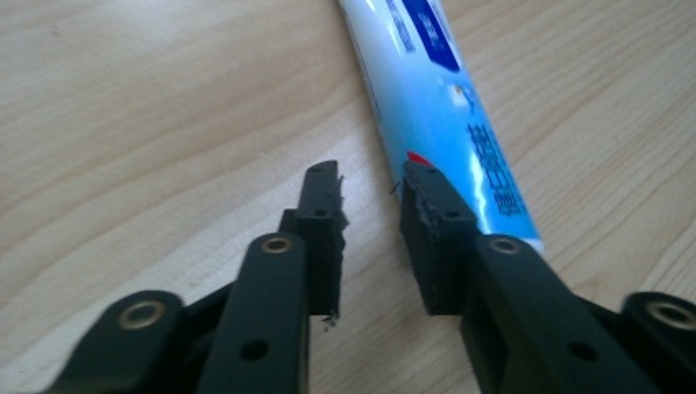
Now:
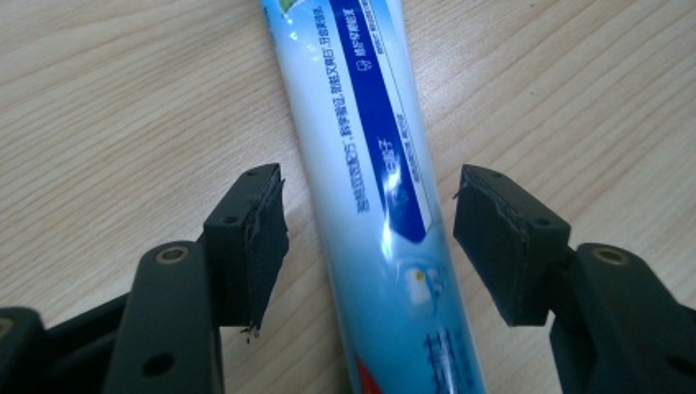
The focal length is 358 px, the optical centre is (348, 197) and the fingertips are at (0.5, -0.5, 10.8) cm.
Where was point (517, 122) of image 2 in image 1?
[519, 45]
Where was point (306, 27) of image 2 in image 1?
out of view
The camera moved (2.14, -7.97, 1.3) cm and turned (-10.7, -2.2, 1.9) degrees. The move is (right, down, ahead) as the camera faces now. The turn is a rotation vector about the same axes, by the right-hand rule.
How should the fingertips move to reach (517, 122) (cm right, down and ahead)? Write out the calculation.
Match in image 1: (519, 45)
Lens distortion: small
With the camera's turn undone = (519, 45) rotated by (10.7, 2.2, -1.9) degrees = (549, -53)
Parallax in y = -53 - 122 = -175 px
Pixels from centre = -53 - 197 = -250 px
Depth = (focal length · move down - pixels from centre · move ahead) / parallax = (358 · (-7.97) - (-250) · 1.3) / (-175) = (-2853.26 - (-325)) / (-175) = -2528.26 / (-175) = 14.4 cm
Right of the camera = (x - centre x) · depth / focal length = (517 - 348) · 14.4 / 358 = 6.8 cm
Down from the camera = (y - centre y) · depth / focal length = (122 - 197) · 14.4 / 358 = -3.0 cm
Offset = (right, down, depth) - fingertips = (6.8, -3.0, 14.4) - (0.5, -0.5, 10.8) = (6.3, -2.5, 3.6) cm
Is that point where the fingertips would close? no
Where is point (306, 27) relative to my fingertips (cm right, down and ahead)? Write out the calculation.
Match in image 1: out of view, so can't triangulate
Depth by eye ≈ 12.0 cm
Right of the camera = (x - centre x) · depth / focal length = (306 - 348) · 12.0 / 358 = -1.4 cm
Down from the camera = (y - centre y) · depth / focal length = (27 - 197) · 12.0 / 358 = -5.7 cm
Offset = (right, down, depth) - fingertips = (-1.4, -5.7, 12.0) - (0.5, -0.5, 10.8) = (-1.9, -5.2, 1.2) cm
Is that point where the fingertips would close? no
